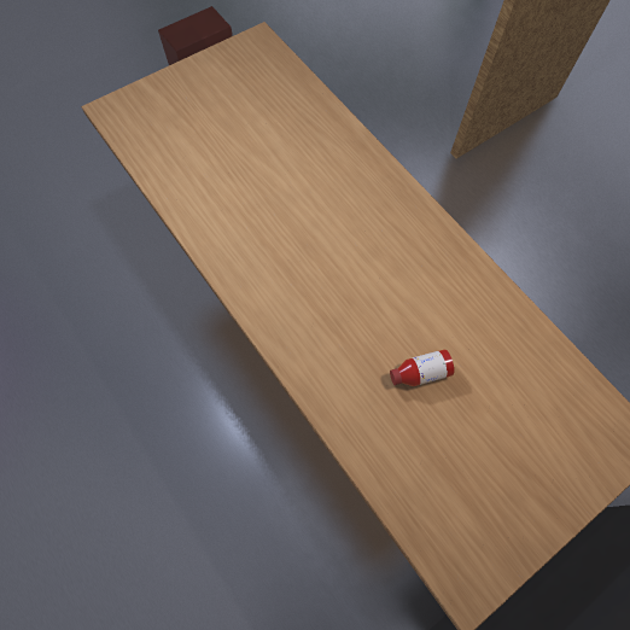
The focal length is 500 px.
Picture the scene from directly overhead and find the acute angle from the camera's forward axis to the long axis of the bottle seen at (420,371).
approx. 75°
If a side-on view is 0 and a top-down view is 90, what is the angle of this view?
approx. 66°
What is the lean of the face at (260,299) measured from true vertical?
approx. 90°
